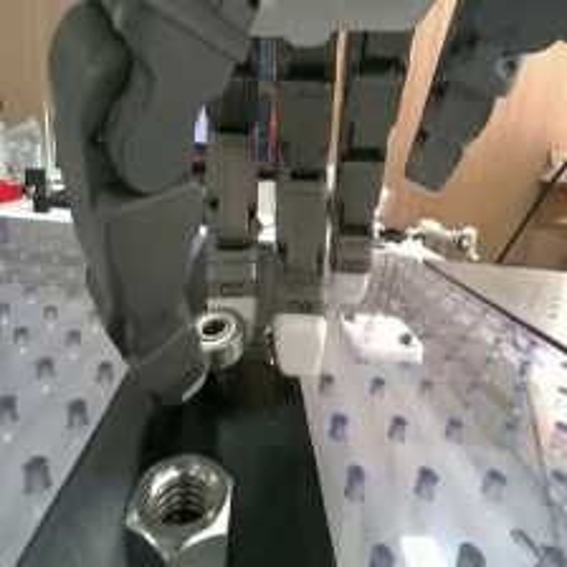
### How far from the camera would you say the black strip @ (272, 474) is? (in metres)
approximately 0.099 m

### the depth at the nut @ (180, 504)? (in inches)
approximately 2.8 in

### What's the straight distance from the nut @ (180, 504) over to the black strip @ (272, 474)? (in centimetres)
approximately 3.3 cm

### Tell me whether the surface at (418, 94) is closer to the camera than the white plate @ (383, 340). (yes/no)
no

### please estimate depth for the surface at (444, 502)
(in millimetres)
approximately 107 mm

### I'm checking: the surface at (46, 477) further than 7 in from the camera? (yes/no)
no

